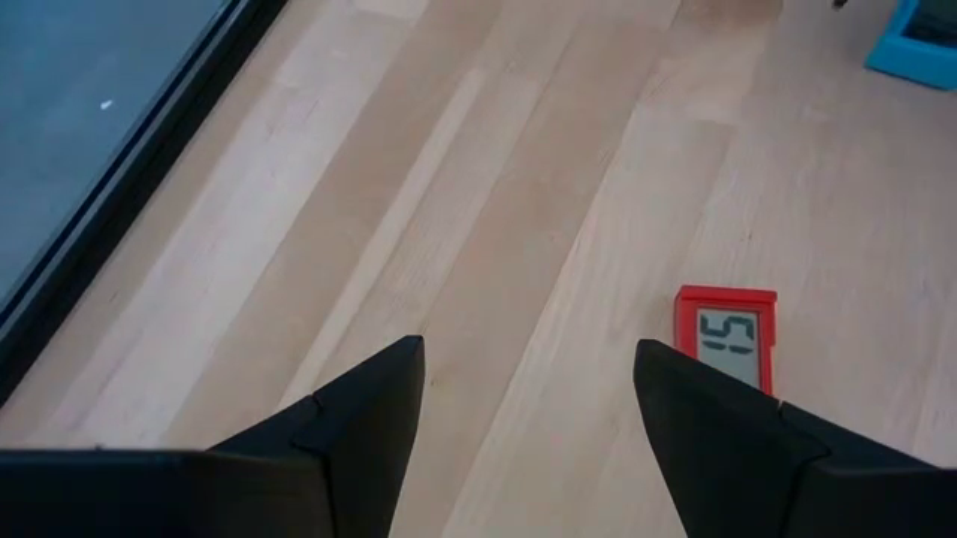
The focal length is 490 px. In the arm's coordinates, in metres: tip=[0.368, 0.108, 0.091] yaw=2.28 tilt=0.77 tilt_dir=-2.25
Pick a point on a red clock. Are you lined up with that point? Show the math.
Red clock: pixel (722, 314)
Where the gripper would land, going straight down: (551, 413)
Offset right in the picture ≈ 0.068 m
Offset up in the picture ≈ 0.034 m
Picture right, in the arm's axes = (cos(yaw), sin(yaw)) = (cos(2.28), sin(2.28)) = (-0.651, 0.759)
Picture up, in the arm's axes = (-sin(yaw), cos(yaw)) = (-0.759, -0.651)
Move = offset right × picture right + offset up × picture up = 0.068 × (-0.651, 0.759) + 0.034 × (-0.759, -0.651) = (-0.070, 0.029) m
New position = tip + move = (0.368, 0.108) + (-0.070, 0.029) = (0.298, 0.137) m
Length of the move = √((-0.070)² + 0.029²) = 0.076 m
Lined up (within 0.02 m)? 0.076 ≥ 0.02, so no
